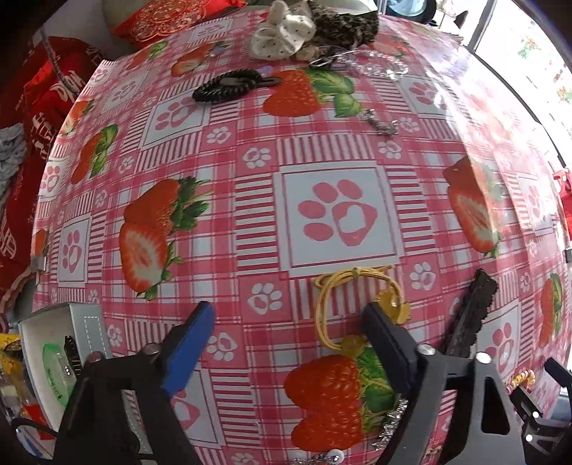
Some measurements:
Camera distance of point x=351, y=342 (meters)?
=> around 0.115 meters
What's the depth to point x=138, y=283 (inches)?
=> around 5.2 inches
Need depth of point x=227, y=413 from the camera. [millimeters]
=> around 108 millimeters
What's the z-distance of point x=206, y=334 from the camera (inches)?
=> around 4.0 inches
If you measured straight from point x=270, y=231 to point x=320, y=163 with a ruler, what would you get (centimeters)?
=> around 5.8 centimeters
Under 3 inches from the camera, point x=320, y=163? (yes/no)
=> no
